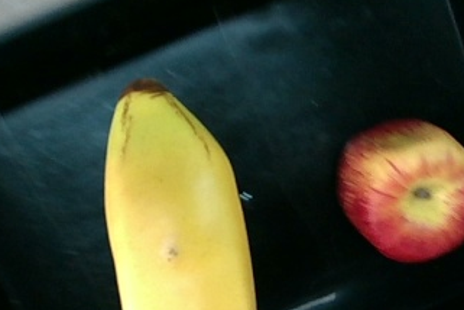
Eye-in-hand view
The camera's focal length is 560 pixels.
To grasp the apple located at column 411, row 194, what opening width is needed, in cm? 7.6
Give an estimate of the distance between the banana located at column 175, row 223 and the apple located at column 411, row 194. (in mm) 168
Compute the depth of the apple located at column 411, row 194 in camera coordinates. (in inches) 10.6
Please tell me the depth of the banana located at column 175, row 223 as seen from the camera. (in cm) 13.2
